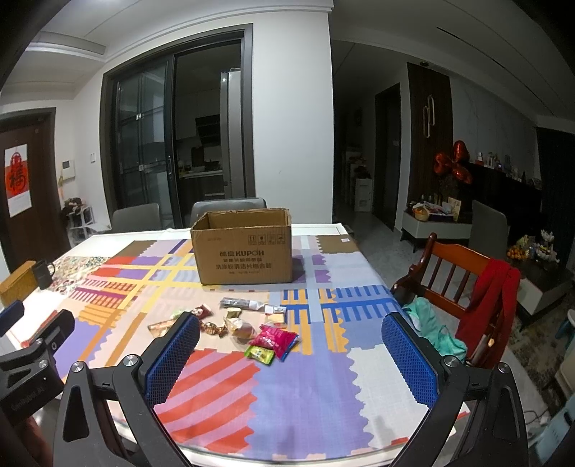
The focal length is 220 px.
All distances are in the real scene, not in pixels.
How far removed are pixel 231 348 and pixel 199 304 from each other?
158 mm

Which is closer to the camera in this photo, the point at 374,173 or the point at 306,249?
the point at 306,249

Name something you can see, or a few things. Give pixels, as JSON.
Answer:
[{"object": "snack wrappers", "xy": [251, 323]}]

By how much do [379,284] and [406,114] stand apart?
2580 millimetres

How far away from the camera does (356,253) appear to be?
0.68 metres

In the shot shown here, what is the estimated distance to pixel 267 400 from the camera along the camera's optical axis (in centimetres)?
25.9

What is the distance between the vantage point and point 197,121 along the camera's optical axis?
123.05 inches

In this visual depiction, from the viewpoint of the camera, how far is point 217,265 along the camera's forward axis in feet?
1.65

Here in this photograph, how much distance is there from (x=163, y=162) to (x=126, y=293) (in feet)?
5.15

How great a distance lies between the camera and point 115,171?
158.5 centimetres

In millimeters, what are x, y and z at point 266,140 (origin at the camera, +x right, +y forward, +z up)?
(-180, 1466, 776)

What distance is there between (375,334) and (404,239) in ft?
8.39

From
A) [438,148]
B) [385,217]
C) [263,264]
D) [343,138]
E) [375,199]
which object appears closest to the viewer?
[263,264]

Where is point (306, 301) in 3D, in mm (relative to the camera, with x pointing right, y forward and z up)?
(34, 471, -117)

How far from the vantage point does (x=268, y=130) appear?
1.44 metres

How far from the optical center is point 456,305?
0.54 m

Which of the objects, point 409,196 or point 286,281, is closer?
point 286,281

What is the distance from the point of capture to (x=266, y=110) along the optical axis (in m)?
1.37
